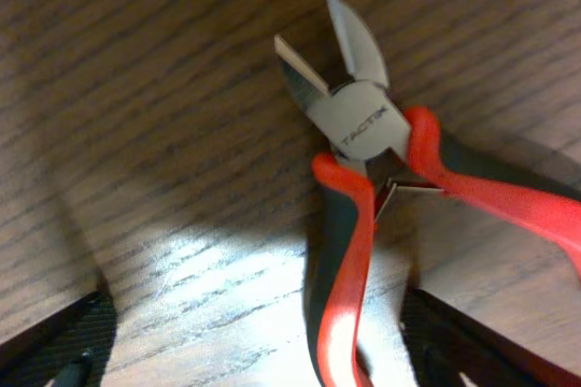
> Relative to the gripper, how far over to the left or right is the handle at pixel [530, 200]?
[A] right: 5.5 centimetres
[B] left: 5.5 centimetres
[A] right: 5.5 centimetres
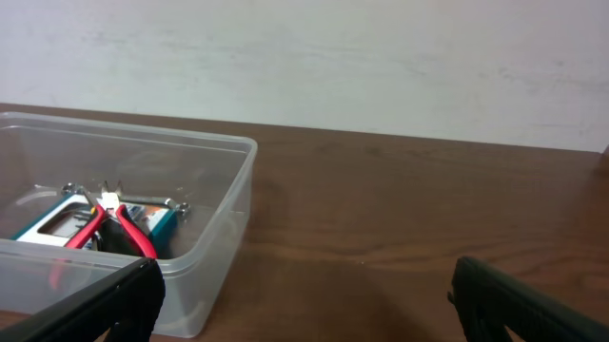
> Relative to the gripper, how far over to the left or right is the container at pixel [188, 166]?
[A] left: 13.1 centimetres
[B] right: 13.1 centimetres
[A] left: 13.1 centimetres
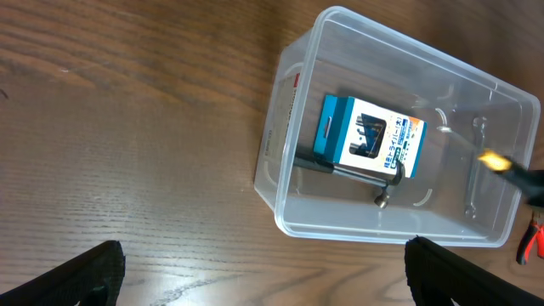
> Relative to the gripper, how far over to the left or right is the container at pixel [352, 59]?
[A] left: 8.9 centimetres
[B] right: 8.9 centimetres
[B] right: 8.9 centimetres
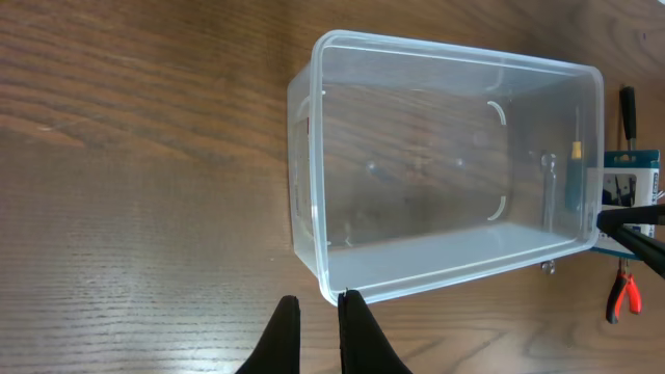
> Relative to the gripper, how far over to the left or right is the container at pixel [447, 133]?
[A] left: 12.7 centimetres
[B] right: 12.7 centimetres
[B] right: 12.7 centimetres
